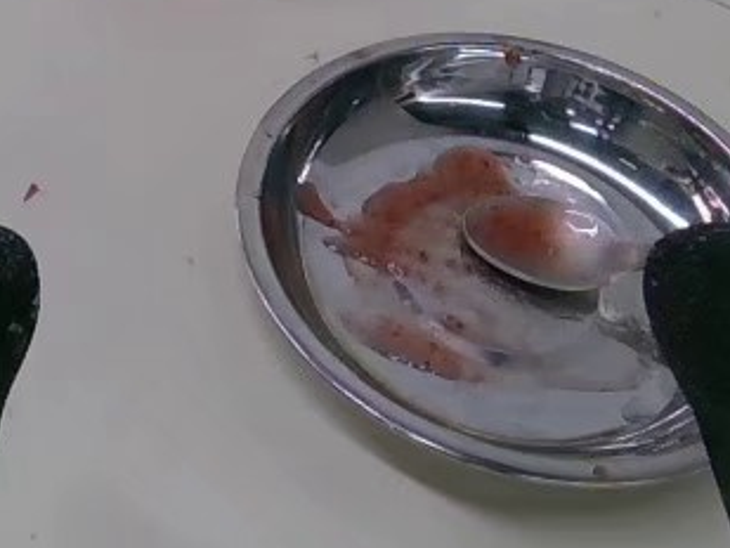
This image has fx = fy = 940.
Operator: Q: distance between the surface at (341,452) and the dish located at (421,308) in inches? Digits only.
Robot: 1.8
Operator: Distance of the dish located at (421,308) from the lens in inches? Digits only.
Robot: 9.6
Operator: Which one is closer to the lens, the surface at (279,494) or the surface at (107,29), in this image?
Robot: surface at (279,494)
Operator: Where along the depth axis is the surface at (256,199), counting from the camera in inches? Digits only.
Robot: 9.3
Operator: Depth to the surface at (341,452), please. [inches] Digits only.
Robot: 8.6
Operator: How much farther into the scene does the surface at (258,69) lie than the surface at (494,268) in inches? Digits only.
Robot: 1.5
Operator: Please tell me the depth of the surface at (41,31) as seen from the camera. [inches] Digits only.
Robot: 11.4
